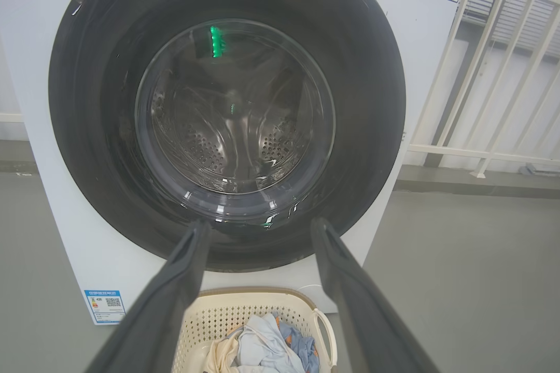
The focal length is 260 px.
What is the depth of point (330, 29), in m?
0.302
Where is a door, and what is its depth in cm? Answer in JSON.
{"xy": [92, 129], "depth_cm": 33.1}
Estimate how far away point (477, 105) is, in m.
1.256
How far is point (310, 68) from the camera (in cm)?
34.9
